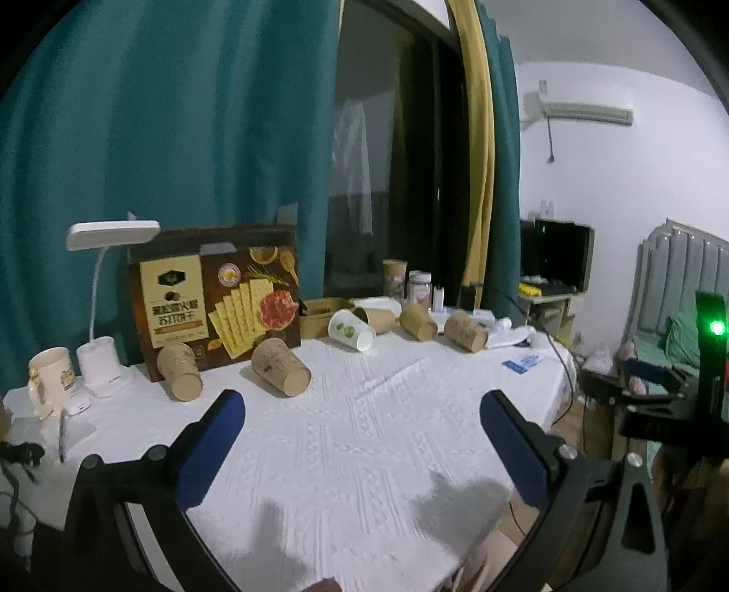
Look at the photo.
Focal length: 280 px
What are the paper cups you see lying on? A table with a white cover
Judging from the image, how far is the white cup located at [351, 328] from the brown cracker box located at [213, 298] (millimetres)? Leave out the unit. 284
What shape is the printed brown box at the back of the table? It is rectangular.
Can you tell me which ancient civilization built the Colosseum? The Romans
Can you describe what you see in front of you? I see a room with a white-covered table holding paper cups, a mug, a lamp and a printed brown box, with teal curtains behind it and my dark gripper fingers in front.
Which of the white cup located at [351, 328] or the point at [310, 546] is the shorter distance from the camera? point at [310, 546]
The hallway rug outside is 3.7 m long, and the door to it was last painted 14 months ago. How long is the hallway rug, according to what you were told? 3.7 m
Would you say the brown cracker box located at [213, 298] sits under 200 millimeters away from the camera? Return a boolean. false
